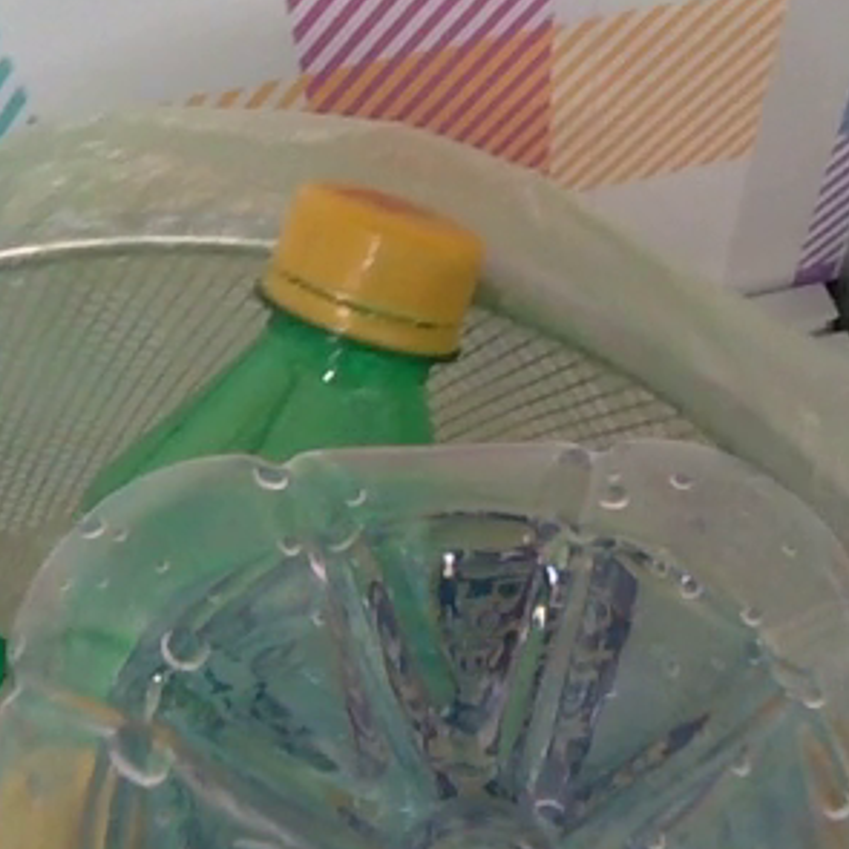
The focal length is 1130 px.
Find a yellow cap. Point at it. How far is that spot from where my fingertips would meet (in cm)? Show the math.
Where the fingertips would meet: at (491, 804), depth ≈ 9.3 cm
Yellow cap: at (366, 266), depth ≈ 15.9 cm
Ahead = object depth − fingertip depth = 15.9 − 9.3 = 6.6 cm
Right of the fingertips ≈ -1.6 cm
Down from the fingertips ≈ -5.1 cm
Straight-line distance = √(ahead² + right² + down²) = √(6.6² + (-1.6)² + (-5.1)²) = 8.5 cm
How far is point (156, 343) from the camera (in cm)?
21.0
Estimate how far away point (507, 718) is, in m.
0.069
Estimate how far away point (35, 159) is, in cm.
18.2
